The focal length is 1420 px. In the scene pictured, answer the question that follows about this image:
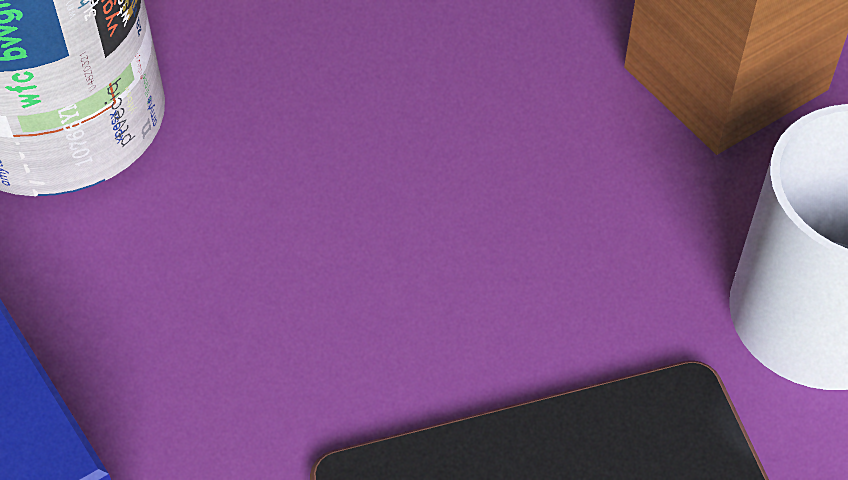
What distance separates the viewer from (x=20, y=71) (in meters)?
0.49

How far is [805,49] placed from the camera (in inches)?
21.35

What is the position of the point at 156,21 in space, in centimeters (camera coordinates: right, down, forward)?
(-11.5, -9.4, 60.7)

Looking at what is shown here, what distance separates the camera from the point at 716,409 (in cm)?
48.6

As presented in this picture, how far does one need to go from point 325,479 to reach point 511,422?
6.6 centimetres

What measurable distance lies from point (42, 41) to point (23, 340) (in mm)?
106

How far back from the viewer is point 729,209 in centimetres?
54.7

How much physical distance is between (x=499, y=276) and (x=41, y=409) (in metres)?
0.18

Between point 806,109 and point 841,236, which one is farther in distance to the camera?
point 806,109

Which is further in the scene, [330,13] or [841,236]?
[330,13]

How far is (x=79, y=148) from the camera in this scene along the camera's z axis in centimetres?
52.7

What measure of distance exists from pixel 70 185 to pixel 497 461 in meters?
0.20

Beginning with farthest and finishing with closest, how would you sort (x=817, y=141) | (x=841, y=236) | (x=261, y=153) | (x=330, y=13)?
(x=330, y=13), (x=261, y=153), (x=841, y=236), (x=817, y=141)

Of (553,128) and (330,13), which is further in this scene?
(330,13)

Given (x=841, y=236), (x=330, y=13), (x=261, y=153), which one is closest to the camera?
(x=841, y=236)

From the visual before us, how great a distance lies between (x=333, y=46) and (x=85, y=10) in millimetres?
139

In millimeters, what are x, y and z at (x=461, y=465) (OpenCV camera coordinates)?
(13, 75, 473)

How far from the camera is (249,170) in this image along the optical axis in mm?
558

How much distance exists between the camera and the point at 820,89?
1.890 ft

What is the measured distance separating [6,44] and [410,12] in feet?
0.63

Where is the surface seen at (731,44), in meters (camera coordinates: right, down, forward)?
(0.112, -0.071, 0.517)

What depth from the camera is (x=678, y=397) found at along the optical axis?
0.49 metres

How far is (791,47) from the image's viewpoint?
53.4 centimetres
